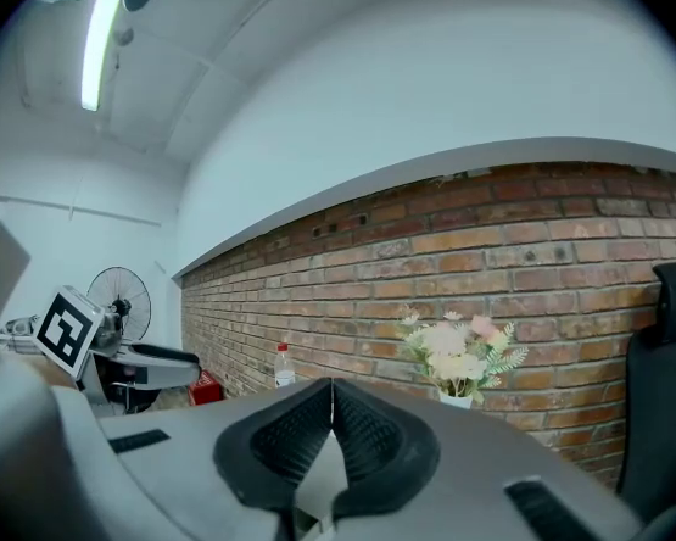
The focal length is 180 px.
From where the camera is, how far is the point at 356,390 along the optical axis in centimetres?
8.5

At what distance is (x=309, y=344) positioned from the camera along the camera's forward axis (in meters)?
0.626

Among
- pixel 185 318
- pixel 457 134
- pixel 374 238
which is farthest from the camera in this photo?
pixel 185 318

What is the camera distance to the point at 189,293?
1623 millimetres

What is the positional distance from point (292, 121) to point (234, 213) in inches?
19.61

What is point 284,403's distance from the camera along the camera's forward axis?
0.070 meters

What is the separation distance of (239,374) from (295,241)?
2.700ft

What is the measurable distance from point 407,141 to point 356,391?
0.490 m

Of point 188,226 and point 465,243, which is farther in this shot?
point 188,226

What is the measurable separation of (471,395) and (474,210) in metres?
0.416

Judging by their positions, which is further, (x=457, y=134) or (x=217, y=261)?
(x=217, y=261)

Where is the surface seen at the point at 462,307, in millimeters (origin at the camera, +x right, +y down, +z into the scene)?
(299, 86, 388)

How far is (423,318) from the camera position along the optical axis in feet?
1.430

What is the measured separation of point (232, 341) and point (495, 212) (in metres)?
1.306

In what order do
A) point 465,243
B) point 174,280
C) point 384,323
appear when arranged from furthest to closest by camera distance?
1. point 174,280
2. point 384,323
3. point 465,243

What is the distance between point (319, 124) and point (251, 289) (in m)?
0.785

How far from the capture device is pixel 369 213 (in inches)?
22.25

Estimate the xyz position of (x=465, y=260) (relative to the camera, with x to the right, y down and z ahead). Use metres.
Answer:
(0.311, -0.028, 0.398)

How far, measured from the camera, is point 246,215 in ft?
2.412

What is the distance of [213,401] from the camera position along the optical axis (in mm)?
934

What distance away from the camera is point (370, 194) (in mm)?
570

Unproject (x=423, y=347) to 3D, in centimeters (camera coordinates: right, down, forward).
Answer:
(14.1, 12.6, 27.2)

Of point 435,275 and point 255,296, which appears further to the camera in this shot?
point 255,296
